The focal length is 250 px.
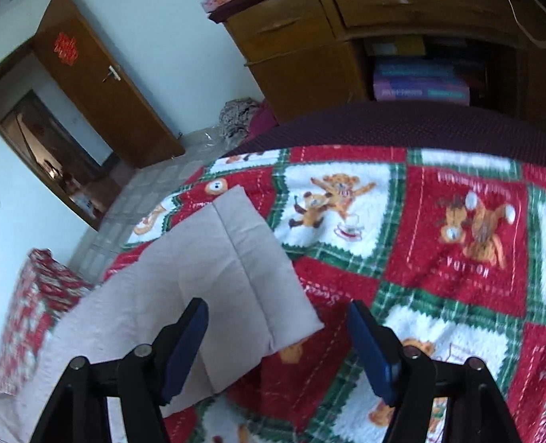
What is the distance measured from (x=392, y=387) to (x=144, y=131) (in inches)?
85.53

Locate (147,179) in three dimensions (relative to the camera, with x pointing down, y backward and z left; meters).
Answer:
(-0.393, -1.956, 1.114)

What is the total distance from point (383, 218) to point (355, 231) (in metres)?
0.025

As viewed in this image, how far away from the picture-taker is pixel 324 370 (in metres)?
0.126

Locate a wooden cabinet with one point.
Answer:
(357,38)

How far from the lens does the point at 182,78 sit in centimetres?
131.4

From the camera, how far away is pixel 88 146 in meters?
2.830

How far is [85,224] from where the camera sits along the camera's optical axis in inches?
69.64

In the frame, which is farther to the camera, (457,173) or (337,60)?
(337,60)

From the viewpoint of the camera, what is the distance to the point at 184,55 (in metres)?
1.149

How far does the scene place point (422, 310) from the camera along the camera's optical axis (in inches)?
4.77

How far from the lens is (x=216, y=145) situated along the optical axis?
5.467 feet

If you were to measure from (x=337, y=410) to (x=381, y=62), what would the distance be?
102.7 centimetres

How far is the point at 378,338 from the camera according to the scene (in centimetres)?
7.8

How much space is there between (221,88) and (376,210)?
1452mm

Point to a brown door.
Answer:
[98,88]

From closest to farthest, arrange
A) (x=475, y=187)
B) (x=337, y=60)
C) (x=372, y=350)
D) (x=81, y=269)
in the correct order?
(x=372, y=350), (x=475, y=187), (x=337, y=60), (x=81, y=269)

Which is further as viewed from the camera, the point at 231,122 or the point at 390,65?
the point at 231,122

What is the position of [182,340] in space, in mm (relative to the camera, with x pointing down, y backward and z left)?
(42, -75, 32)
